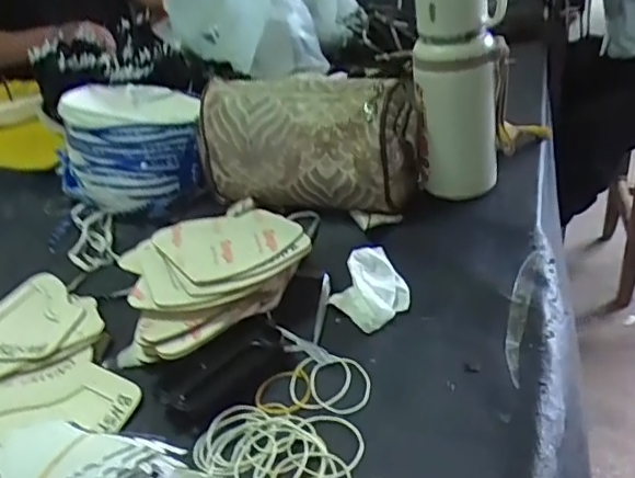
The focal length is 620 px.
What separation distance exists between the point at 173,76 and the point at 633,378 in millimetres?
1197

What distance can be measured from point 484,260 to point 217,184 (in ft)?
1.043

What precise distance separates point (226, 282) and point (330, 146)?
7.27 inches

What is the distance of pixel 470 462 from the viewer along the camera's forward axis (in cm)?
41.5

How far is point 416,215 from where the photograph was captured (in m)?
0.665

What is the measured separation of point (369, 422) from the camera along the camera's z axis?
1.505ft

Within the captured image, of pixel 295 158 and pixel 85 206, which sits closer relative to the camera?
pixel 295 158

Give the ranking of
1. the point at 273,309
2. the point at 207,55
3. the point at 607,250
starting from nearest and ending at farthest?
the point at 273,309, the point at 207,55, the point at 607,250

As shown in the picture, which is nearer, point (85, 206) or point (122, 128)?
point (122, 128)

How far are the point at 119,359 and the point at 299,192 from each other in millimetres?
256

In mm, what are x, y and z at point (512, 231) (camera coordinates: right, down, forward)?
(198, -7, 626)

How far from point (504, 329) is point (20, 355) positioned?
42.6 cm

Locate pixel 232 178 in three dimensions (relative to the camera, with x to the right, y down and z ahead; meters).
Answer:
(-0.097, -0.069, 0.704)

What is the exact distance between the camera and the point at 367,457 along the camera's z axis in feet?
1.421

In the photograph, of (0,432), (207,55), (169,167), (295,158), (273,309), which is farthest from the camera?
(207,55)

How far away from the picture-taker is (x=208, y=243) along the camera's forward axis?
0.595 meters

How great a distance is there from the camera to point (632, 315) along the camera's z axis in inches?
65.09

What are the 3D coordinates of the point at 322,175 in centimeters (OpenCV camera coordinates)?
(0.5, -6.6, 64.9)

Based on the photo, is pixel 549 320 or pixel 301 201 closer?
pixel 549 320

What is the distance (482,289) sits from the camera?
0.563 metres

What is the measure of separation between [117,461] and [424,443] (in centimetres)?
20.6

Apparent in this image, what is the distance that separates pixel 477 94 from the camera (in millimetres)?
635

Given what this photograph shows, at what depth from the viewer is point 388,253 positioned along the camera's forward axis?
60.5 centimetres
